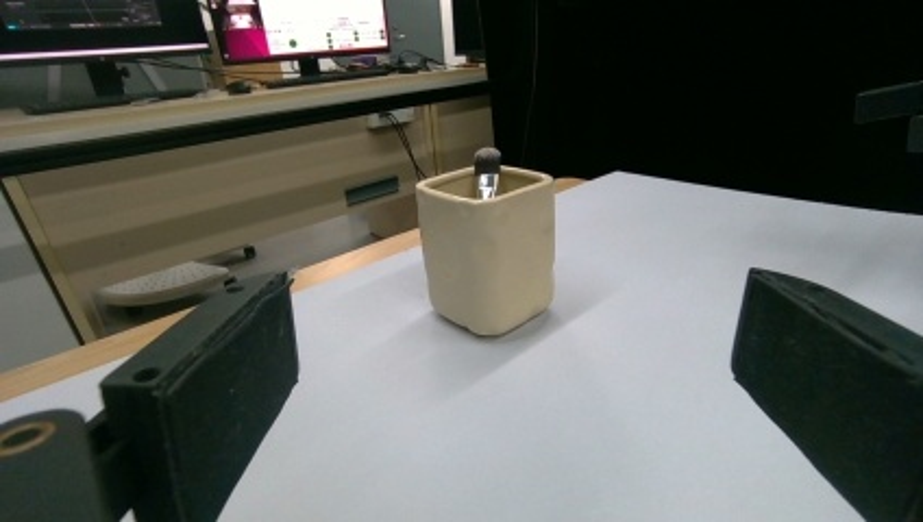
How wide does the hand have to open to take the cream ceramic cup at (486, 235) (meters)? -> 0.098 meters
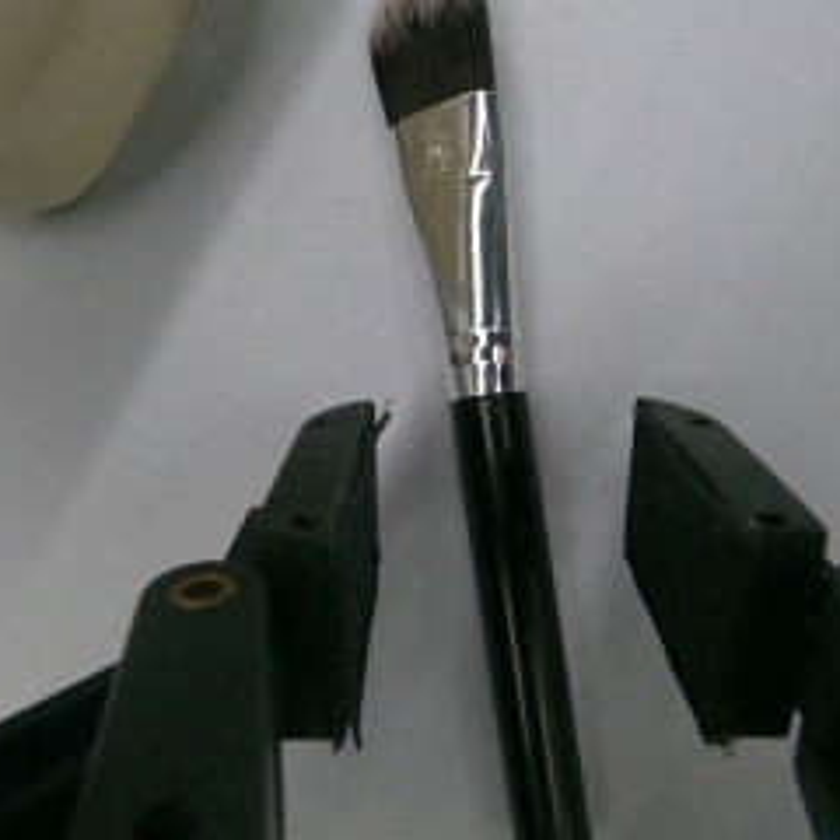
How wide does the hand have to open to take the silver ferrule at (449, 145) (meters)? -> 0.012 meters
